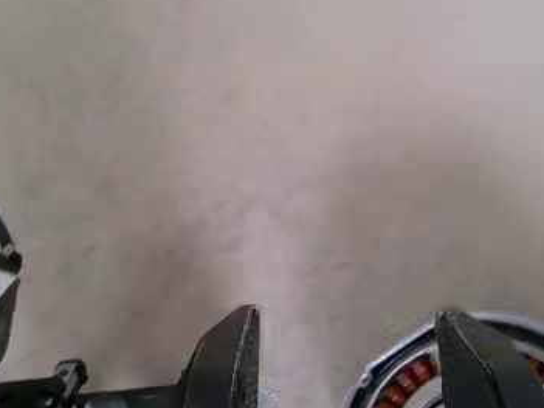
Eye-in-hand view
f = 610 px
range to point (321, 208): 26 centimeters
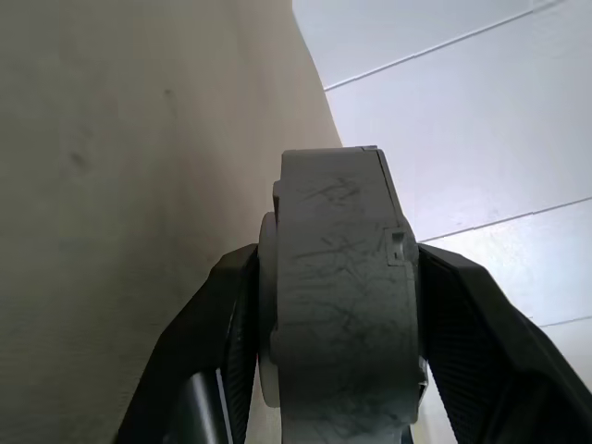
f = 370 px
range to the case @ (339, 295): 7 centimeters
